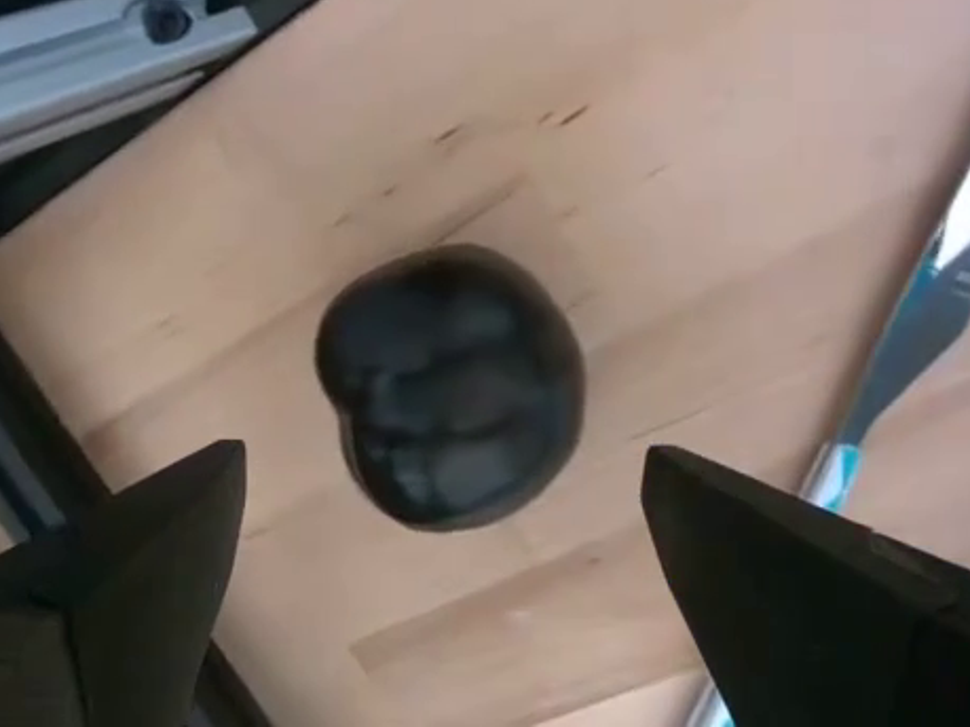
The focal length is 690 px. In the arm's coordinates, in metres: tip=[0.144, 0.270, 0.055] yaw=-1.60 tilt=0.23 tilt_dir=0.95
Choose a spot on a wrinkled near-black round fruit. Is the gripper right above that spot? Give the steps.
Wrinkled near-black round fruit: pixel (449, 385)
Where the gripper would land: (464, 437)
Error right in the image ≈ -0.003 m
Error up in the image ≈ 0.010 m
Image right, in the arm's axes = (cos(yaw), sin(yaw)) = (cos(-1.60), sin(-1.60)) = (-0.029, -1.000)
Image up, in the arm's axes = (-sin(yaw), cos(yaw)) = (1.000, -0.029)
Move = error right × image right + error up × image up = -0.003 × (-0.029, -1.000) + 0.010 × (1.000, -0.029) = (0.010, 0.003) m
New position = tip + move = (0.144, 0.270) + (0.010, 0.003) = (0.154, 0.273) m
Distance to move = √(0.010² + 0.003²) = 0.010 m
Lined up (within 0.02 m)? 0.010 < 0.02, so yes
